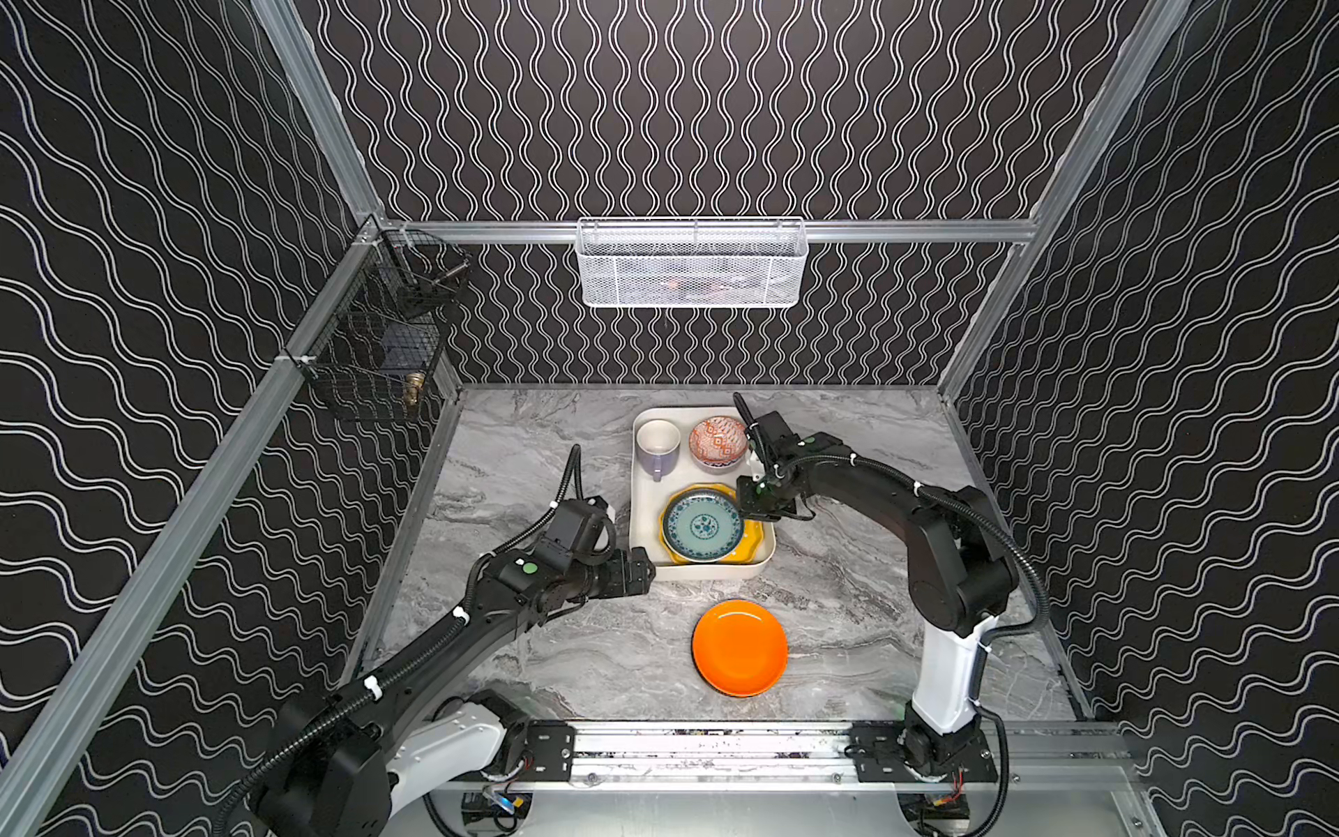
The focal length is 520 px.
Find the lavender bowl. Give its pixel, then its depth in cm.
(712, 457), 105.7 cm
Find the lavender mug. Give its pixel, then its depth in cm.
(658, 440), 107.1 cm
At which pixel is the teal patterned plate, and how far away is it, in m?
(704, 526), 0.970 m
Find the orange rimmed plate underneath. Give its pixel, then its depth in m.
(740, 648), 0.850 m
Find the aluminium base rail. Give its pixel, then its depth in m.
(570, 757), 0.752 m
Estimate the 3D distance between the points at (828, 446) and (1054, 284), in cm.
59.6
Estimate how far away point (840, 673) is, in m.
0.84
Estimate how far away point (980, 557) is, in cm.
54.4
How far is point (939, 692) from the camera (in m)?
0.62
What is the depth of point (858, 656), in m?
0.85
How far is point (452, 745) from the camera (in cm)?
55.7
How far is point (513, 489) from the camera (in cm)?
104.2
